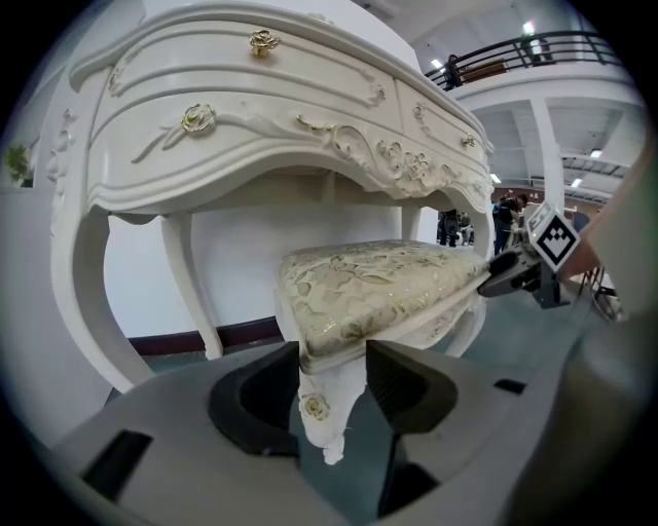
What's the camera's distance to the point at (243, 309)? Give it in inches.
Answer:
22.1 in
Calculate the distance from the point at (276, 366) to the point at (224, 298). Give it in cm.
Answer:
59.7 cm
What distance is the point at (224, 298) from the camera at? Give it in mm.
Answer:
518 mm
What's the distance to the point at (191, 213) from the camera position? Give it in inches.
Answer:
13.4 in
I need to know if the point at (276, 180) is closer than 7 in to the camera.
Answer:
No
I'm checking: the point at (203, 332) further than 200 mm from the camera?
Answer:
Yes
